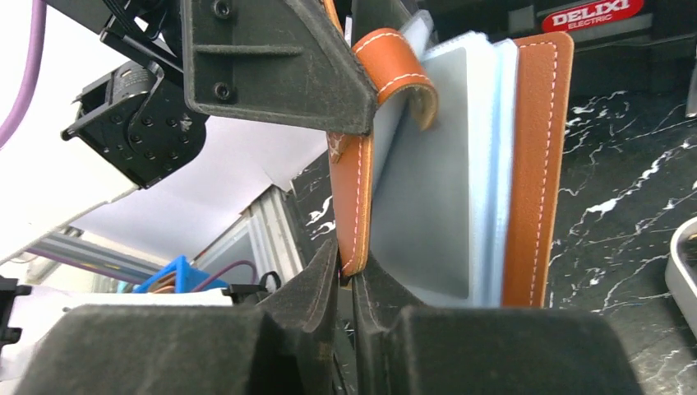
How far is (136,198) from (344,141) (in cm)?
63.1

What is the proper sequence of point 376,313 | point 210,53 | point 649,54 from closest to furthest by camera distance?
1. point 376,313
2. point 210,53
3. point 649,54

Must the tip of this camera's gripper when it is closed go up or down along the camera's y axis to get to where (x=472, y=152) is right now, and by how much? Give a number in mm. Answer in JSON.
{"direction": "up", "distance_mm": 36}

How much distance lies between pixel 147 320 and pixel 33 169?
253 mm

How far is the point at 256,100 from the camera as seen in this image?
0.438 feet

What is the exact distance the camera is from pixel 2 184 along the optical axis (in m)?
0.215

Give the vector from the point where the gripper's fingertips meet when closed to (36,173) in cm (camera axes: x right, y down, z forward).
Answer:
(-19.0, -3.6, 6.7)

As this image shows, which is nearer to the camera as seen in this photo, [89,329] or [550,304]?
[89,329]

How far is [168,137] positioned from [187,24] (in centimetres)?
11.4

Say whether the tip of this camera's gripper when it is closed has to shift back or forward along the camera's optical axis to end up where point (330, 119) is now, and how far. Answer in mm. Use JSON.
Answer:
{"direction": "back", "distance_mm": 37}

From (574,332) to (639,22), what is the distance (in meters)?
0.420

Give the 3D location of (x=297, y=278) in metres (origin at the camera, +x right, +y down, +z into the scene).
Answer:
(-0.014, 0.021, 0.098)

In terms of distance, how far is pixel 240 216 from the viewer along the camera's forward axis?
75.1 cm

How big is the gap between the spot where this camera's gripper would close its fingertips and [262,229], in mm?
569

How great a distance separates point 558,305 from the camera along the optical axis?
0.368m

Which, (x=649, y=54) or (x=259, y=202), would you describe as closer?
(x=649, y=54)

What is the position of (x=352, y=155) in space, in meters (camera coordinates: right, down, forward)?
(0.001, -0.015, 0.115)

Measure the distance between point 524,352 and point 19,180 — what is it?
0.288 meters

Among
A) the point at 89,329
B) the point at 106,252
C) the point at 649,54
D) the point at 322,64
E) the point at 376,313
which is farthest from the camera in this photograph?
the point at 106,252

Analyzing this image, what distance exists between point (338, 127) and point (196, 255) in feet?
2.491

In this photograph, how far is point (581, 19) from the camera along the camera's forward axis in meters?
0.342

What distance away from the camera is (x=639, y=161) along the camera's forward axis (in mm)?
385

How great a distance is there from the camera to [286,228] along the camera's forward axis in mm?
657

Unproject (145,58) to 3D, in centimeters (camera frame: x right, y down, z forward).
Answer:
(-11.7, -8.2, 20.3)

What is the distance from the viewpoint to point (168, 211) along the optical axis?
66.7 cm

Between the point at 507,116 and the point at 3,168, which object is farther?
the point at 3,168

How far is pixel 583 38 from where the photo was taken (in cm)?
35.3
